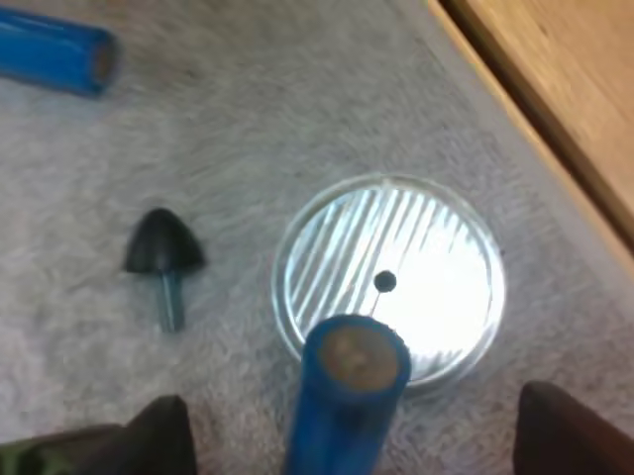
camera depth of the spot at [69, 291] = 0.157 m.
distance from camera to the spot at [188, 216] = 0.159 m.
measured depth of the spot at [28, 299] = 0.158 m.
the spot at [599, 380] range from camera = 0.141 m.
the spot at [513, 244] to the spot at [531, 155] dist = 0.024 m.
